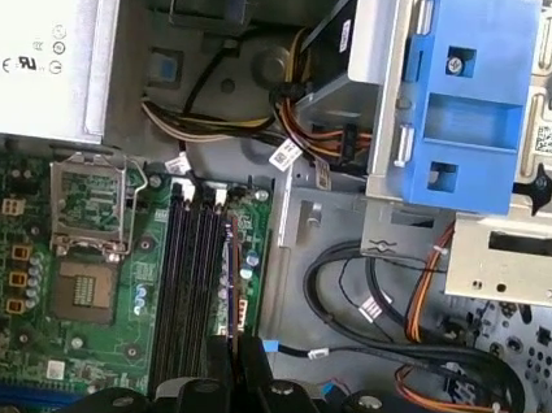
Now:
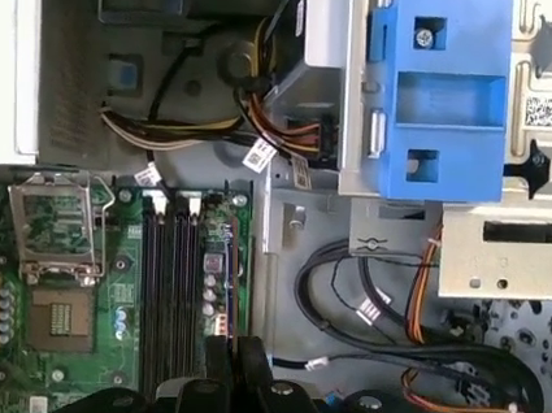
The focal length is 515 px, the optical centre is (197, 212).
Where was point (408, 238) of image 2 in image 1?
[415, 243]
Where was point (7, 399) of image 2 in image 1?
[27, 360]
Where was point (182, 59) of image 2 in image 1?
[219, 58]
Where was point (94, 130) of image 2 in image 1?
[134, 117]
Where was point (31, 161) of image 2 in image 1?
[95, 141]
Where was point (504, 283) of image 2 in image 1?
[503, 287]
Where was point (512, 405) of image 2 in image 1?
[495, 404]
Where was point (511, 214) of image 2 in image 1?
[514, 227]
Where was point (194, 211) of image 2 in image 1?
[219, 201]
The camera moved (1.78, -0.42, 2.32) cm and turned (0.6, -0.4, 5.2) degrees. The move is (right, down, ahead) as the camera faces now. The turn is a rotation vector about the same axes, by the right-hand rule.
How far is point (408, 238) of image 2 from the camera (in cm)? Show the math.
Match in image 1: (415, 243)
Lens distortion: small
Corrected for the turn = (415, 243) rotated by (-0.6, 0.4, -5.2) degrees = (422, 228)
Shift in x = 422 - 408 = 14 px
Pixels from centre = 422 - 197 = 225 px
Depth = (focal length * move right - pixels from centre * move ahead) / shift = (515 * 1.78 - 225 * 2.32) / 14 = (916.7 - 522) / 14 = 394.7 / 14 = 28.2 cm
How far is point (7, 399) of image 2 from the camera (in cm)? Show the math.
Match in image 1: (27, 360)
Lens distortion: small
Corrected for the turn = (27, 360) rotated by (-0.6, 0.4, -5.2) degrees = (45, 380)
Shift in x = 45 - 7 = 38 px
Pixels from centre = 45 - 197 = -152 px
Depth = (focal length * move right - pixels from centre * move ahead) / shift = (515 * 1.78 - (-152) * 2.32) / 38 = (916.7 - (-352.64)) / 38 = 1269.34 / 38 = 33.4 cm
